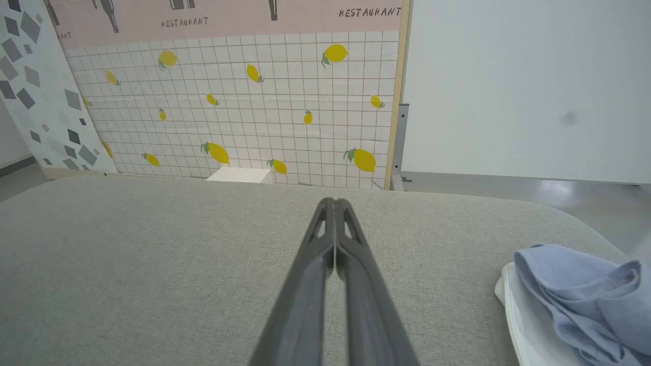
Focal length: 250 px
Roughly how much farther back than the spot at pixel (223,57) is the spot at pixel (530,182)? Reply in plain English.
Estimated 8.0in.
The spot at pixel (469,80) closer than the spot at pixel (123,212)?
Nope
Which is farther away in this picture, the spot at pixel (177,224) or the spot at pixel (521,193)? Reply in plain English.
The spot at pixel (521,193) is the more distant one.
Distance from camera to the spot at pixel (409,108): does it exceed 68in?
Nope
